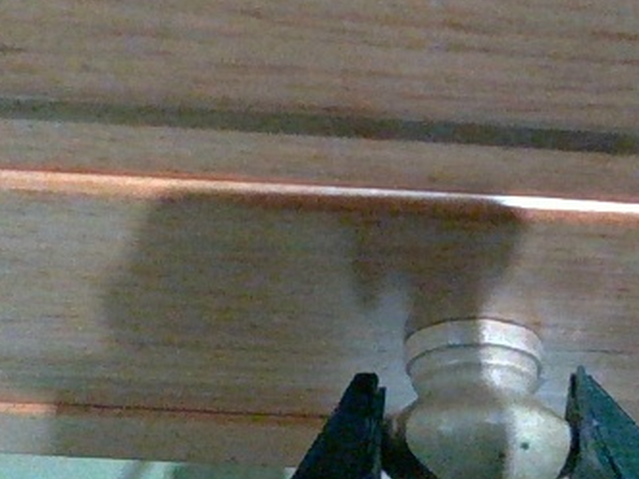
Straight-line distance, the round knob at (476, 443) to point (357, 429) (mm)? Say it as you would aloud.
fourteen millimetres
Report the depth value at point (308, 343). I need it in mm. Say it as you would aloud.
one hundred three millimetres
Let me know the depth of the round knob at (476, 443). I need it in mm. Say it as you would aloud.
eighty-four millimetres
From where this photo was taken, how far away is point (72, 416) (mm)? Say it as you would aloud.
one hundred forty-three millimetres
Compute the depth of point (616, 428) in camera coordinates. I need it in mm. Say it as you would aloud.
eighty-one millimetres
